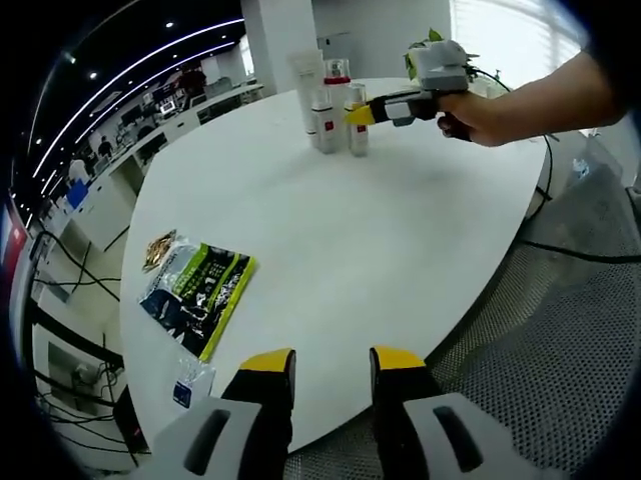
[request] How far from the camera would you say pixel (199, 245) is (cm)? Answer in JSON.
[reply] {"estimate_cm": 23.6}
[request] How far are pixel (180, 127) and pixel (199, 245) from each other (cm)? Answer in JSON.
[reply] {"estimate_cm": 215.8}
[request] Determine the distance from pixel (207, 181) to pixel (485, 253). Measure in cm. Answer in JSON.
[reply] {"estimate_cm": 45.5}
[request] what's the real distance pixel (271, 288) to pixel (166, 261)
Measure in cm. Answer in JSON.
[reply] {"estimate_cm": 17.6}
